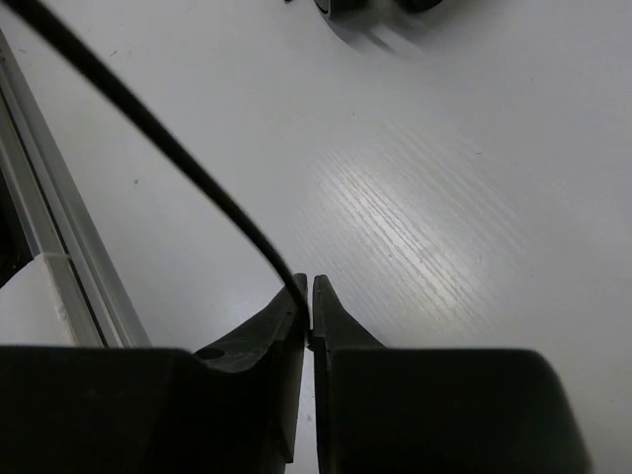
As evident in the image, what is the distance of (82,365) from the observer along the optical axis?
0.033m

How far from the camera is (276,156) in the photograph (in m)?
0.243

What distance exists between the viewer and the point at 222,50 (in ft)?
0.940

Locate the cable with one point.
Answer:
(168,149)

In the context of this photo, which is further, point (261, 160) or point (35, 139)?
point (35, 139)

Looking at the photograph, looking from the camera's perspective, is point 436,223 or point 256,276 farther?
point 256,276

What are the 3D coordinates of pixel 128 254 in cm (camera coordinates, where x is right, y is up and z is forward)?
(-13.4, -1.4, 26.3)

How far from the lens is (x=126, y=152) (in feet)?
0.959

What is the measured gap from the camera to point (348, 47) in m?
0.247

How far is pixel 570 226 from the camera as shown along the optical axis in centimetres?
17.5

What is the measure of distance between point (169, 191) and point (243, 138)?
63 millimetres

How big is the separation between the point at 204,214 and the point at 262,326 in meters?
0.172

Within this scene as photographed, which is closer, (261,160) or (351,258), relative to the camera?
(351,258)

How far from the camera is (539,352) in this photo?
16.5 centimetres

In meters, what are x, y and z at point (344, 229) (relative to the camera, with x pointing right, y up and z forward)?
(0.011, 0.003, 0.213)

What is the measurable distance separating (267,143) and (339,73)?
0.208 ft

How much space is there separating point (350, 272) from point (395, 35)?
0.491ft

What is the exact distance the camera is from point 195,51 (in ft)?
0.974
